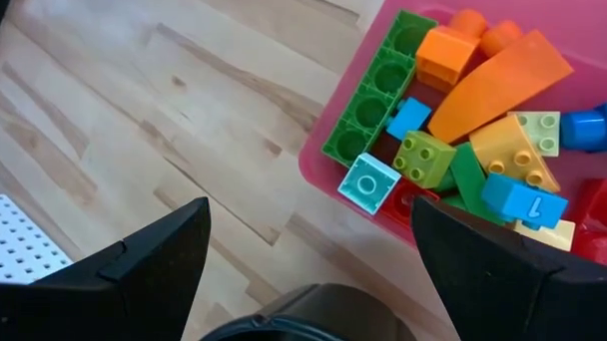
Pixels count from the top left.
[request] Which way would a fan aimed from the light blue block @ (370, 179) at the red block @ (590, 207) push the air, left or right as seen by the camera?
[reply] right
[request] If this image were split down the middle into two tiles, which tile would hold the red block @ (590, 207), left or right?
[reply] right
